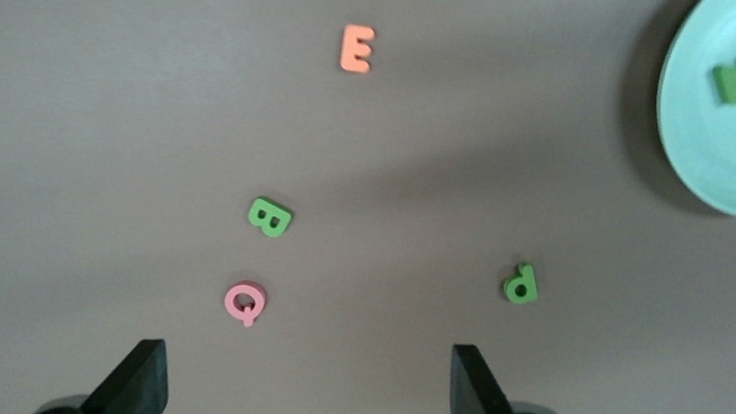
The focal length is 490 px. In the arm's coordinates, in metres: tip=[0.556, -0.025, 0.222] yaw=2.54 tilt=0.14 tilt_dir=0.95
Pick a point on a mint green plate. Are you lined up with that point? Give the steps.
Mint green plate: pixel (699, 129)
Going straight down, the gripper lands at: (327, 198)
Error right in the image ≈ 0.286 m
Error up in the image ≈ 0.052 m
Image right, in the arm's axes = (cos(yaw), sin(yaw)) = (cos(2.54), sin(2.54)) = (-0.824, 0.566)
Image up, in the arm's axes = (-sin(yaw), cos(yaw)) = (-0.566, -0.824)
Move = error right × image right + error up × image up = 0.286 × (-0.824, 0.566) + 0.052 × (-0.566, -0.824) = (-0.265, 0.119) m
New position = tip + move = (0.556, -0.025) + (-0.265, 0.119) = (0.291, 0.094) m
Distance to move = √((-0.265)² + 0.119²) = 0.290 m
Lined up (within 0.02 m)? 0.290 ≥ 0.02, so no
